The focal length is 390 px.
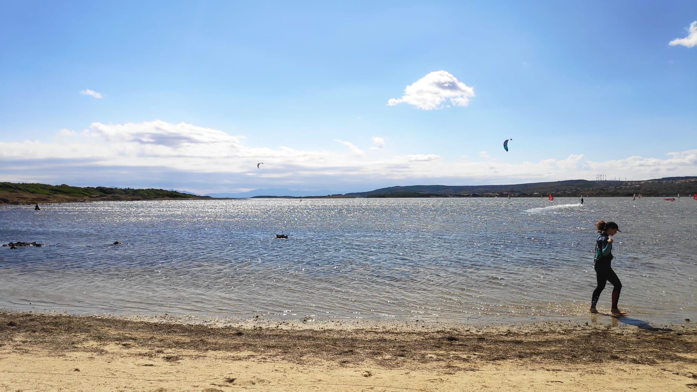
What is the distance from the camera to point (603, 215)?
242 ft

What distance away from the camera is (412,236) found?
1460 inches

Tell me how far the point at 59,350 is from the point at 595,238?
119ft

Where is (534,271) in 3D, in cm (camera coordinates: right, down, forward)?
(883, 357, 1842)

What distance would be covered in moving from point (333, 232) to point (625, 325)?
33.6 m

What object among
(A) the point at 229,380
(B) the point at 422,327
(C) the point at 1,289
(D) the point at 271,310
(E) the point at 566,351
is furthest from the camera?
(C) the point at 1,289

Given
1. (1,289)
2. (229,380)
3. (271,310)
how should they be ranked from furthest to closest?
(1,289), (271,310), (229,380)

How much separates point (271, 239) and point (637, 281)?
1063 inches

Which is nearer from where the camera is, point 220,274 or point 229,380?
point 229,380

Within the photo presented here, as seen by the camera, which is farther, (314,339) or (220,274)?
(220,274)

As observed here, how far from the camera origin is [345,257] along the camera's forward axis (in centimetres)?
2381

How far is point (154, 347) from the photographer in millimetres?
8352

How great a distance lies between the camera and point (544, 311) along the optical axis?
1180cm

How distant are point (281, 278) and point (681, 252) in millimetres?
23947

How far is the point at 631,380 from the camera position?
641cm

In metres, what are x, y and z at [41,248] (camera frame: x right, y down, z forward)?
(-21.80, 3.74, 27.56)

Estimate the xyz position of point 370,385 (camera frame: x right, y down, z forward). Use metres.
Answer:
(0.36, 3.04, 6.21)

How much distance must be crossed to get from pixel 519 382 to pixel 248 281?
12467 millimetres

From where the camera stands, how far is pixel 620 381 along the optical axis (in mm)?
6414

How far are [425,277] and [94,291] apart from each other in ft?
43.7

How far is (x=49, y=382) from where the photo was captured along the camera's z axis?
625 centimetres

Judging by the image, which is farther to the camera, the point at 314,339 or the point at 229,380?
the point at 314,339

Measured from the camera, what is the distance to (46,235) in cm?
3791
